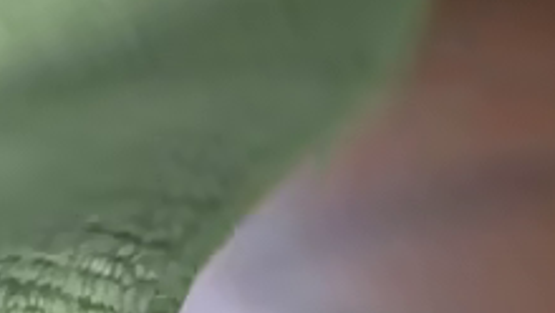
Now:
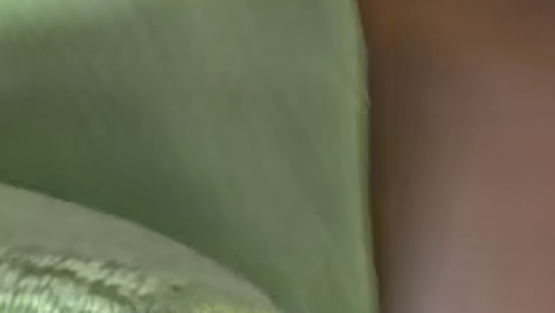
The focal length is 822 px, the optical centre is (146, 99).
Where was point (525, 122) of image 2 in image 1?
out of view
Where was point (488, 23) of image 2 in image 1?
out of view
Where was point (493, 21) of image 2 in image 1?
out of view
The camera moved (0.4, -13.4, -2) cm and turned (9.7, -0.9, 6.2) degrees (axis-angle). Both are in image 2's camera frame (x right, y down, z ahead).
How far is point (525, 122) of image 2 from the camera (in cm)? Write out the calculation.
Same point in image 1: out of view, so can't triangulate
Estimated depth ≈ 17.7 cm
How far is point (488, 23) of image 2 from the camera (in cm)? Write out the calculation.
Same point in image 1: out of view, so can't triangulate
Estimated depth ≈ 17.8 cm
